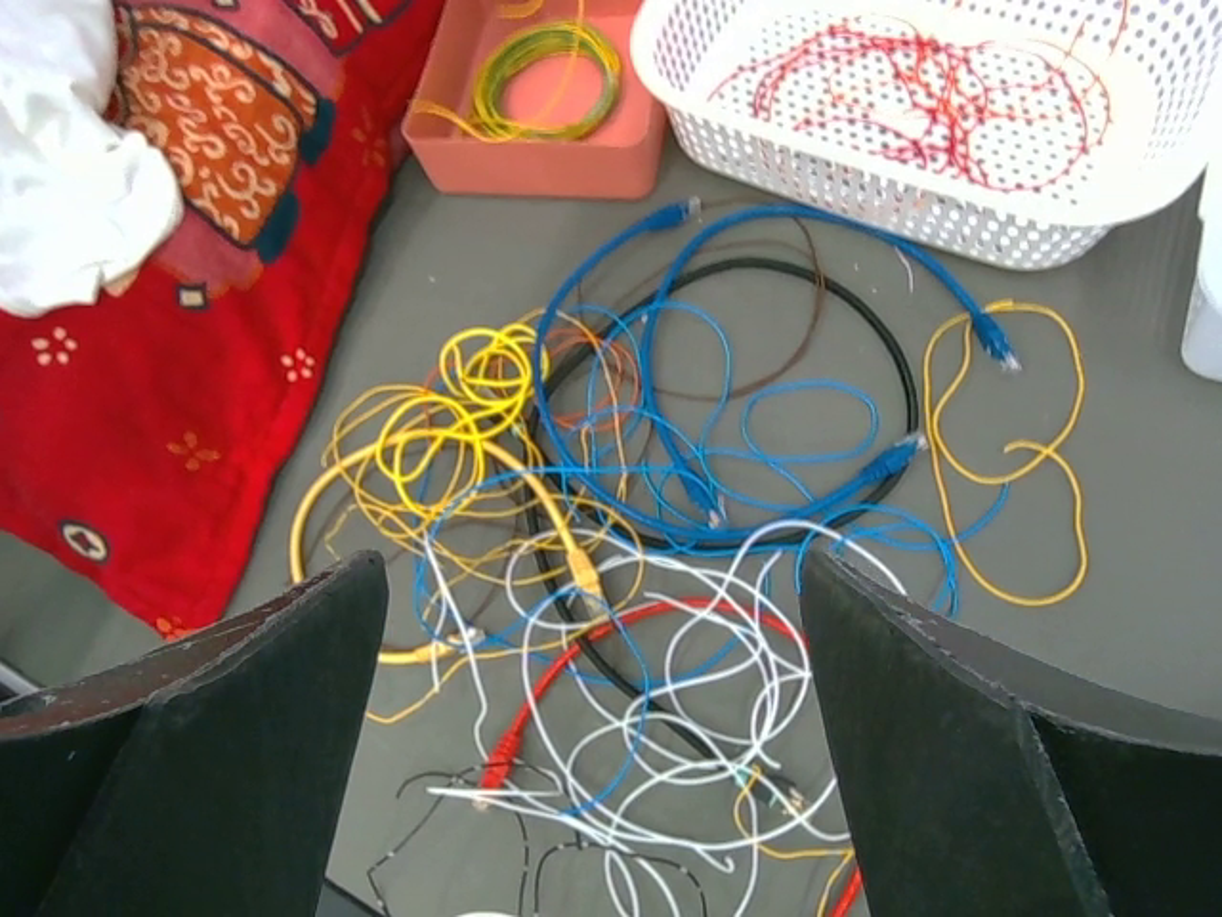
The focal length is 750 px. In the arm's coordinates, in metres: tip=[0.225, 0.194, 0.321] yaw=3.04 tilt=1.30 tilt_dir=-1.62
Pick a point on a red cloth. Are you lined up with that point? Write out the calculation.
Red cloth: pixel (155, 405)
Going straight down, the gripper lands at: (686, 715)
Offset right in the picture ≈ -0.331 m
Offset up in the picture ≈ 0.186 m
Picture right, in the arm's axes = (cos(yaw), sin(yaw)) = (cos(3.04), sin(3.04)) = (-0.995, 0.101)
Picture up, in the arm's axes = (-sin(yaw), cos(yaw)) = (-0.101, -0.995)
Move = offset right × picture right + offset up × picture up = -0.331 × (-0.995, 0.101) + 0.186 × (-0.101, -0.995) = (0.311, -0.219) m
Target = tip + move = (0.225, 0.194) + (0.311, -0.219) = (0.536, -0.025) m
Distance to move = √(0.311² + (-0.219)²) = 0.380 m
Lined up (within 0.02 m)? 0.380 ≥ 0.02, so no
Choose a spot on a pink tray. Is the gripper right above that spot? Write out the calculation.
Pink tray: pixel (613, 163)
Going straight down, the gripper lands at: (686, 715)
Offset right in the picture ≈ -0.034 m
Offset up in the picture ≈ 0.366 m
Picture right, in the arm's axes = (cos(yaw), sin(yaw)) = (cos(3.04), sin(3.04)) = (-0.995, 0.101)
Picture up, in the arm's axes = (-sin(yaw), cos(yaw)) = (-0.101, -0.995)
Move = offset right × picture right + offset up × picture up = -0.034 × (-0.995, 0.101) + 0.366 × (-0.101, -0.995) = (-0.003, -0.368) m
Target = tip + move = (0.225, 0.194) + (-0.003, -0.368) = (0.222, -0.174) m
Distance to move = √((-0.003)² + (-0.368)²) = 0.368 m
Lined up (within 0.02 m)? 0.368 ≥ 0.02, so no
